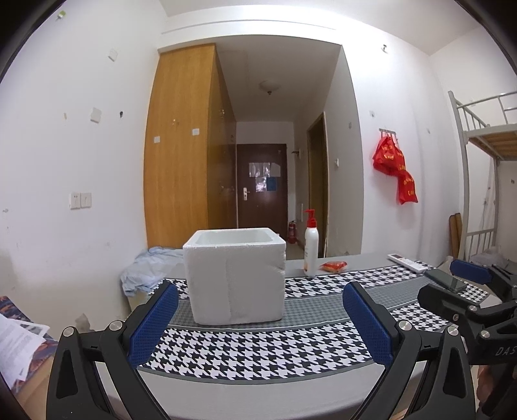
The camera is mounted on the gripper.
(1) Which is farther away in this picture, the light blue cloth seen at x=157, y=263 or the white foam box?
Solution: The light blue cloth
(2) Please determine how far apart the light blue cloth seen at x=157, y=263 and the white foam box seen at x=234, y=268 are. A rough figure will do.
Solution: Approx. 125cm
(3) Can I get the width of the white foam box? A rough figure will do.
Solution: Approx. 17cm
